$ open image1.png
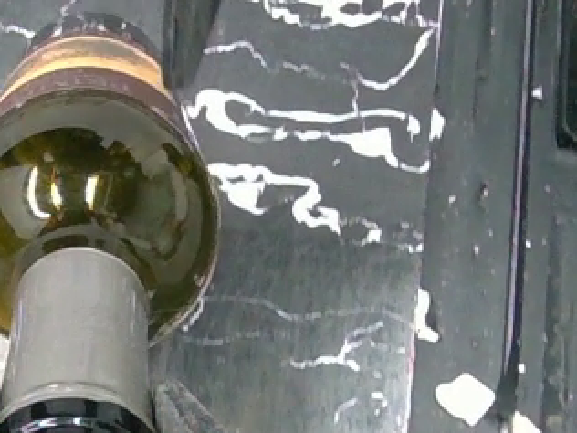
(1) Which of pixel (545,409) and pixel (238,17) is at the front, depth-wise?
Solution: Pixel (545,409), it seems.
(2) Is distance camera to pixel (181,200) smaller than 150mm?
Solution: no
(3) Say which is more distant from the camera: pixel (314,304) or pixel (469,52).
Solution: I'd go with pixel (469,52).
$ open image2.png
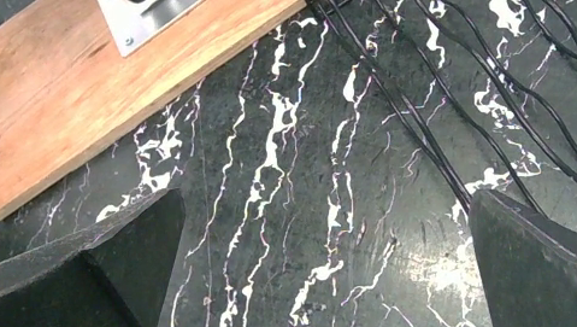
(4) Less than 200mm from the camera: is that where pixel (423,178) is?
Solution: no
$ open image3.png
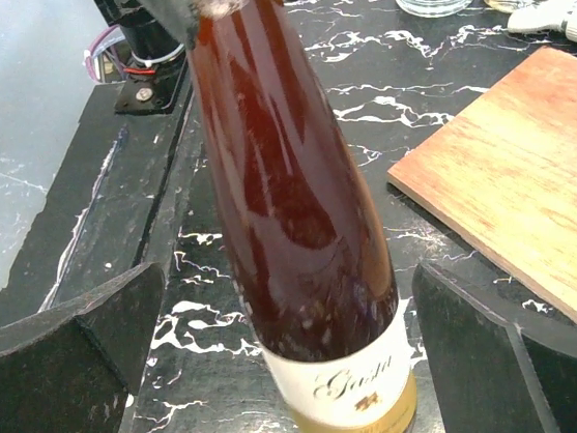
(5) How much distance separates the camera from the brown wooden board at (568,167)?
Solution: Around 353mm.
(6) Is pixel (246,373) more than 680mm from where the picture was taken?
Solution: no
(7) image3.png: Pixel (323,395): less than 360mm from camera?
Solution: yes
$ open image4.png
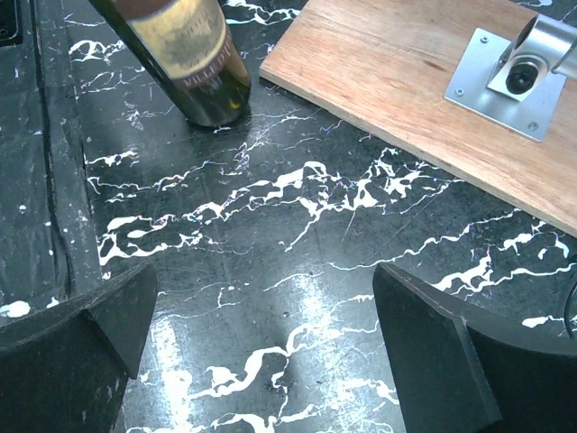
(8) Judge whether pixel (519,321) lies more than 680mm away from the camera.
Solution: no
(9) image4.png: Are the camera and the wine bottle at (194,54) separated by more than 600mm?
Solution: no
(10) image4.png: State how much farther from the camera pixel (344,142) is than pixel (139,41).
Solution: Around 118mm, I think.
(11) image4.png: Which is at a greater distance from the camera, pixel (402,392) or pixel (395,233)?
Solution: Pixel (395,233) lies farther out.
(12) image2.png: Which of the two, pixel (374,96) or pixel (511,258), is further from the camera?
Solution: I think pixel (374,96).
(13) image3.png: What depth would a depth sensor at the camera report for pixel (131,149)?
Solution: Looks like 474mm.
